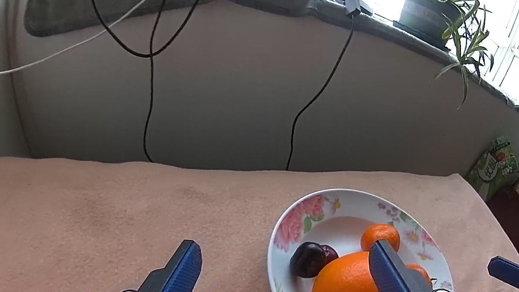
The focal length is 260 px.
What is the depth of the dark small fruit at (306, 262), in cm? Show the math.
Physical size ≈ 2.9 cm
Endpoints: (297, 276), (319, 244)
Size in pixels = sqrt((319 - 297)^2 + (276 - 244)^2) = 39 px
Distance = focal length * physical size / size in pixels = 260 * 2.9 / 39 = 19.3 cm
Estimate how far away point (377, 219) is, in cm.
26.1
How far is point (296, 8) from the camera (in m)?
0.313
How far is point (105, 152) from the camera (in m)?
0.370
